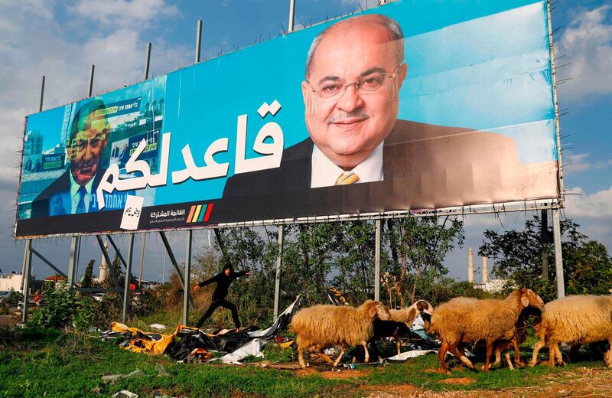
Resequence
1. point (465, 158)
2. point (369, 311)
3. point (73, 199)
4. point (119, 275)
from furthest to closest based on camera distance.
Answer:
point (119, 275) → point (73, 199) → point (465, 158) → point (369, 311)

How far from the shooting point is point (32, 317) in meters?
12.4

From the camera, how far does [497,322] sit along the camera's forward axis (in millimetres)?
7289

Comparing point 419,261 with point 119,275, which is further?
point 119,275

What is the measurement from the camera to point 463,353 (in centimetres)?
782

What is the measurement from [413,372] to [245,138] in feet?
28.0

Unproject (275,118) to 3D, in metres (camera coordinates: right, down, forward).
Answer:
(-0.85, -2.22, 13.26)

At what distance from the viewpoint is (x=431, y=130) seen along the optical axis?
34.4ft

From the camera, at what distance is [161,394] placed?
6105 mm

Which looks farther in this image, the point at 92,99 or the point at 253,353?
the point at 92,99

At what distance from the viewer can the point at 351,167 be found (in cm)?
1171

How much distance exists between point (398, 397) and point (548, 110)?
6.33 metres

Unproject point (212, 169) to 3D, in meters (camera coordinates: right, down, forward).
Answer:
(-2.83, -0.89, 14.50)

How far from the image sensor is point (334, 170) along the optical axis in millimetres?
11953

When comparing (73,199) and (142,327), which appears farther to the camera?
(73,199)

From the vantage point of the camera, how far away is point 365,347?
821 cm

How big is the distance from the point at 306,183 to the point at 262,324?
4049 millimetres

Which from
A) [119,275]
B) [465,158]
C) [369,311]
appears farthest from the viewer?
[119,275]

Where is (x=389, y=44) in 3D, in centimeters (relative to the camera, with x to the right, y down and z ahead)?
(197, -368, 1144)

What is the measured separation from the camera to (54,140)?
2047cm

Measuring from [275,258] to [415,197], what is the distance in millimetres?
4418

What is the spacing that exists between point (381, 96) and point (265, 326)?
6.63 meters

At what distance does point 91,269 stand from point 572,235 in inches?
976
